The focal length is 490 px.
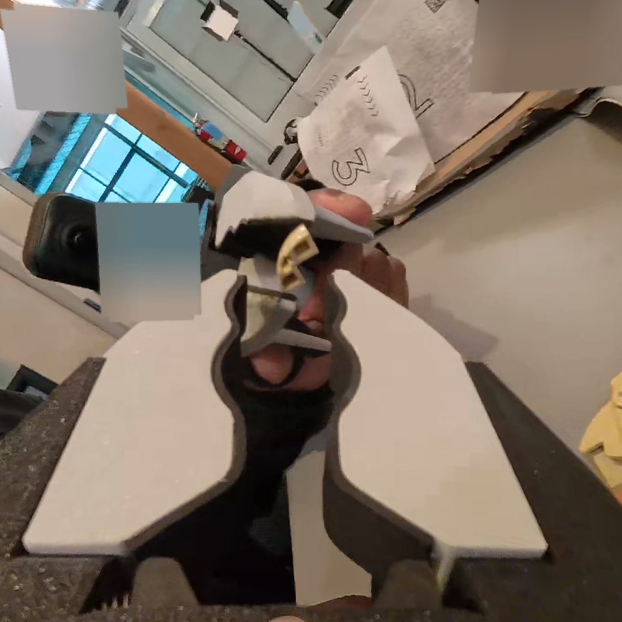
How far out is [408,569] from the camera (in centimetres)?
6.1

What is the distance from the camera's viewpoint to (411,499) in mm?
70

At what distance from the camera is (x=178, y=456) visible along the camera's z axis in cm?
7.3

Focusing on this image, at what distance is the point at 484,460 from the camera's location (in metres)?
0.077

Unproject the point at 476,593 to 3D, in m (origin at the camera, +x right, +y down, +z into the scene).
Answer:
(0.020, 0.034, 0.060)

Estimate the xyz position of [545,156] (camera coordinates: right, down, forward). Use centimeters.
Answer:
(14.5, -9.6, 31.4)

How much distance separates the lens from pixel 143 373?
8.8cm

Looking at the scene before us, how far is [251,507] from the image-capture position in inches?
13.17

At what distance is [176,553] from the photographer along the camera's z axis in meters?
0.067

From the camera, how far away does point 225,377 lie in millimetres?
94

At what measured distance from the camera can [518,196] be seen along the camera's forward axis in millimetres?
313
